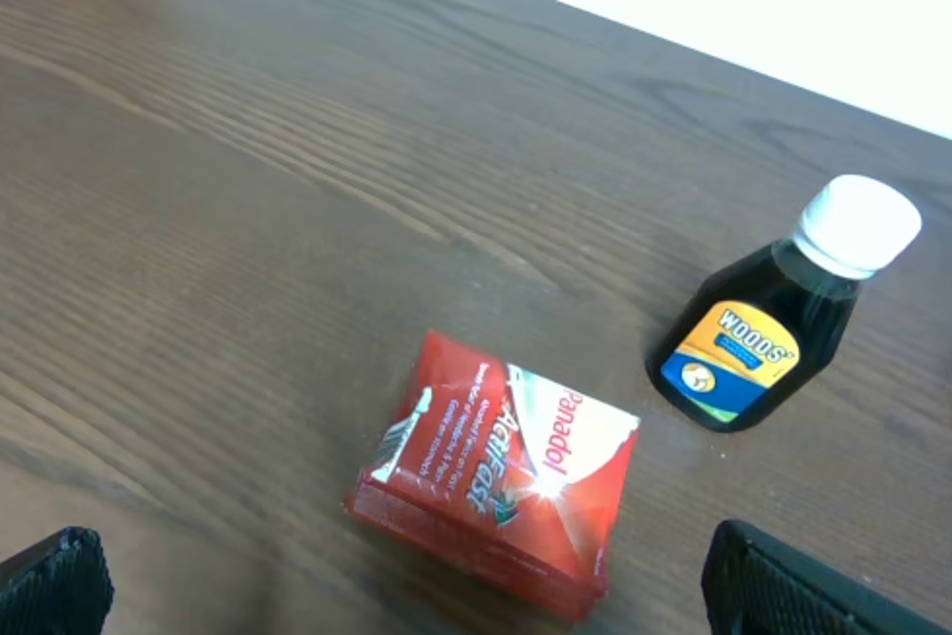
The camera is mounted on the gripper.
The red box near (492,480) lies to the gripper's right.
In the gripper's forward direction, the gap from the tips to the dark bottle near (750,342) measures fourteen centimetres.
Relative to my fingers, the dark bottle near (750,342) is on my right.
